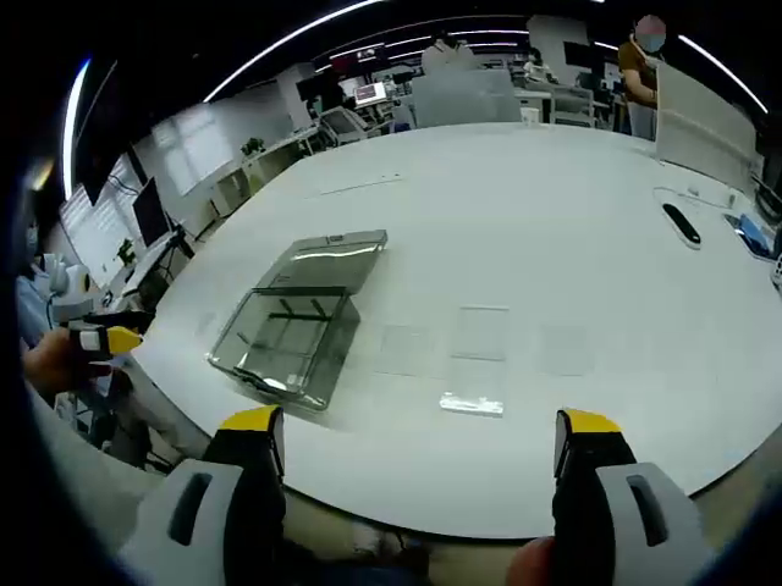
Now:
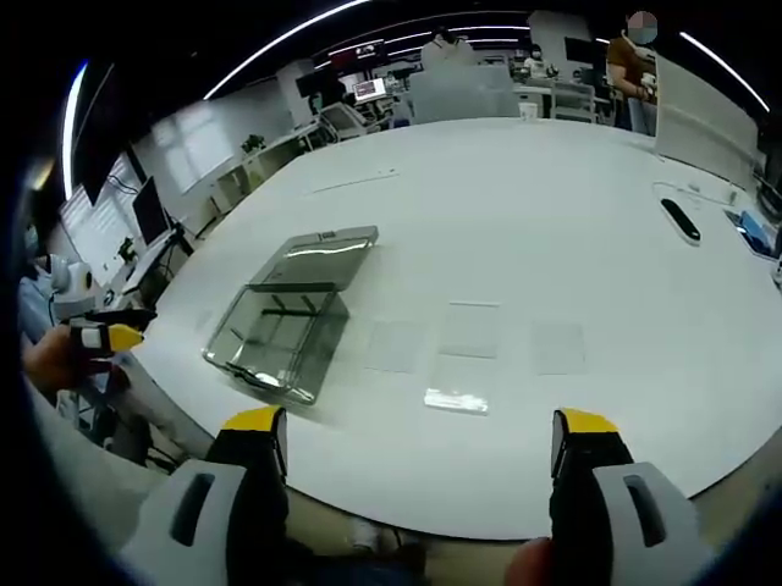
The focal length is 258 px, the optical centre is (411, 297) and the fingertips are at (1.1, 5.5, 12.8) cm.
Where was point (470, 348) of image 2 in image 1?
[481, 351]
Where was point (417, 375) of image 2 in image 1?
[428, 379]
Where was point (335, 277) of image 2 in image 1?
[345, 281]
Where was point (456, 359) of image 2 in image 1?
[466, 362]
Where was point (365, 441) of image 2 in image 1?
[377, 445]
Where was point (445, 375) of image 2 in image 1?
[455, 378]
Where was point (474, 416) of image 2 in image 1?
[489, 419]
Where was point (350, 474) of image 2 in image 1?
[360, 478]
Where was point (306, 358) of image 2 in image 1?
[319, 363]
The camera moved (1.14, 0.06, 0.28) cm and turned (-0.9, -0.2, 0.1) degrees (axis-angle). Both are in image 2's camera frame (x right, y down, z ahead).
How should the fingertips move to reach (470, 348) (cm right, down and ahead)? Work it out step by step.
In image 1: (481, 351)
Lens distortion: small
Without the rotation = (481, 351) rotated by (0.9, 0.2, -0.1) degrees = (482, 347)
Shift in x = 482 - 470 = 12 px
Pixels from centre = 482 - 411 = 71 px
Depth = (focal length * move right - pixels from centre * move ahead) / shift = (258 * 1.14 - 71 * 0.28) / 12 = (294.12 - 19.88) / 12 = 274.24 / 12 = 22.9 cm
Right of the camera ≈ 5.4 cm
Down from the camera ≈ 4.7 cm
Offset = (right, down, depth) - fingertips = (5.4, 4.7, 22.9) - (1.1, 5.5, 12.8) = (4.3, -0.8, 10.1) cm
Between the fingers? no
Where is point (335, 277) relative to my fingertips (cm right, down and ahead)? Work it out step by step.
In image 1: (345, 281)
Lens distortion: small
Without the rotation = (345, 281) rotated by (0.9, 0.2, -0.1) degrees = (346, 277)
Shift in x = 346 - 335 = 11 px
Pixels from centre = 346 - 411 = -65 px
Depth = (focal length * move right - pixels from centre * move ahead) / shift = (258 * 1.14 - (-65) * 0.28) / 11 = (294.12 - (-18.2)) / 11 = 312.32 / 11 = 28.4 cm
Right of the camera ≈ -8.6 cm
Down from the camera ≈ -2.2 cm
Offset = (right, down, depth) - fingertips = (-8.6, -2.2, 28.4) - (1.1, 5.5, 12.8) = (-9.7, -7.7, 15.6) cm
Between the fingers? no
